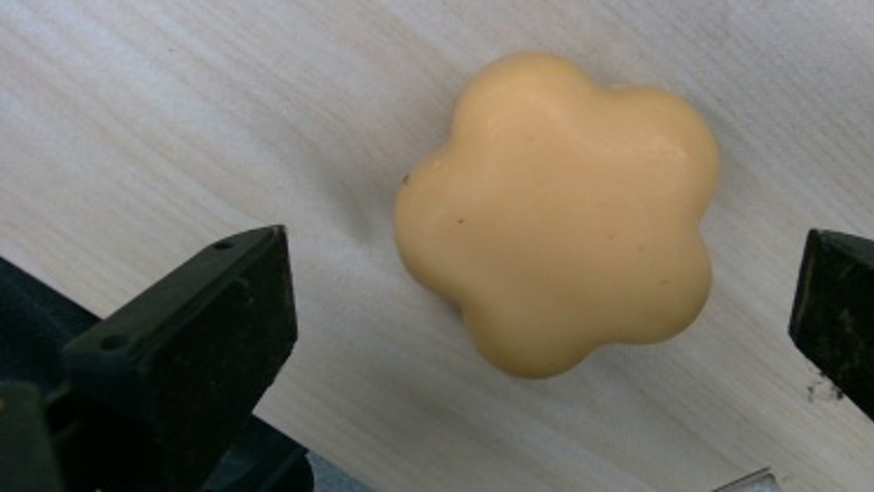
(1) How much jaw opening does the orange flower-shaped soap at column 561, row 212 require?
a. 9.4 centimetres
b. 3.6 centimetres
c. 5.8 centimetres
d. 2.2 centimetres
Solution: c. 5.8 centimetres
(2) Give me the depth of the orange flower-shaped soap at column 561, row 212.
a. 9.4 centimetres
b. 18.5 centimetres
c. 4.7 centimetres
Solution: a. 9.4 centimetres
